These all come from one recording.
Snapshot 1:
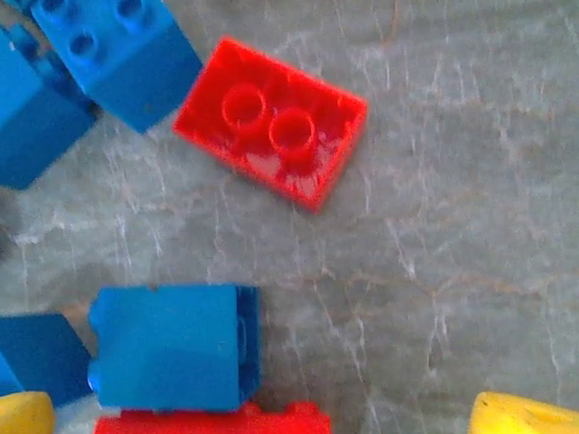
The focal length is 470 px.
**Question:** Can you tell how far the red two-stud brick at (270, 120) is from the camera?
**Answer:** 138 mm

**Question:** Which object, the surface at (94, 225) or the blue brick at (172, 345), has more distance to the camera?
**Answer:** the surface at (94, 225)

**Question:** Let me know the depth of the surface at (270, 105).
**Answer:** 138 mm

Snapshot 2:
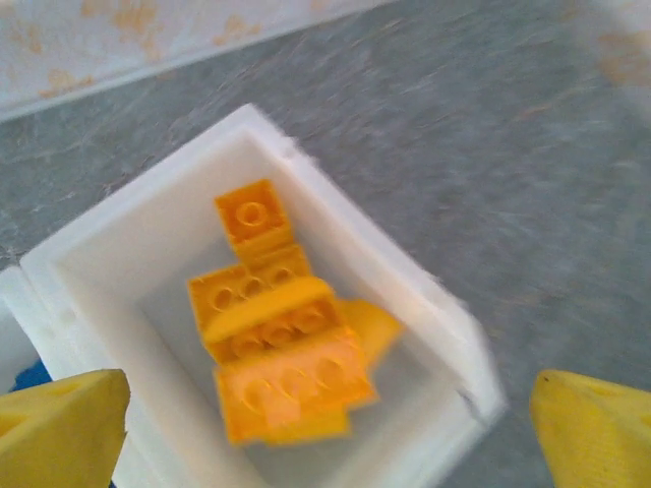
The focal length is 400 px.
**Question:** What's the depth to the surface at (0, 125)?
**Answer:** 285 mm

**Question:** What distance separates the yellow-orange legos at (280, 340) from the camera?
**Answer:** 186 mm

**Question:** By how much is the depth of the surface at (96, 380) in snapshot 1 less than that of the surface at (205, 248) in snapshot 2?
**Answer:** 121 mm

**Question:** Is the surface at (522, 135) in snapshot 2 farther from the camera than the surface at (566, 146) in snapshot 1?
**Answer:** yes

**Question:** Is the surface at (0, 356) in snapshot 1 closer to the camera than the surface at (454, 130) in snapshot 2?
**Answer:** yes

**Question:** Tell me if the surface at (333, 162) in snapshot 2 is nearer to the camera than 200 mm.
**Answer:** no

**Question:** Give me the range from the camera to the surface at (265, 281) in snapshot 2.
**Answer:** 213 mm

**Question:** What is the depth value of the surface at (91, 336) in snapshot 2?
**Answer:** 149 mm

